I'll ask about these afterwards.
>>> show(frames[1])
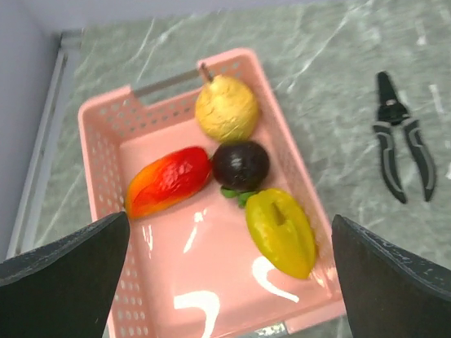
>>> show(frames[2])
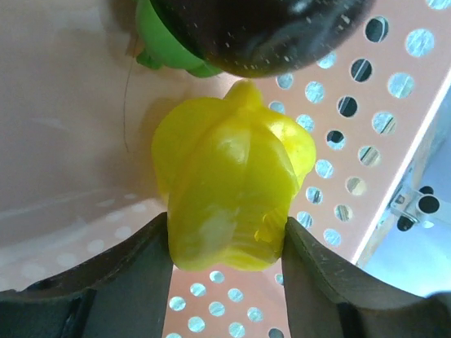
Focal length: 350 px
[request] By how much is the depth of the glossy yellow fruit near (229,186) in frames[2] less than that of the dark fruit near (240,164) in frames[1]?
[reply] 262 millimetres
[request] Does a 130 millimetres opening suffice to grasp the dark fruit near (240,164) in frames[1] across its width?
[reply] yes
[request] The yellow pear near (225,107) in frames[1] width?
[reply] 74 millimetres
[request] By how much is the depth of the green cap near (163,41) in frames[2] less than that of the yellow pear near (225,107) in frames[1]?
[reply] 291 millimetres
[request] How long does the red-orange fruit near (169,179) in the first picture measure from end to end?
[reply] 108 millimetres
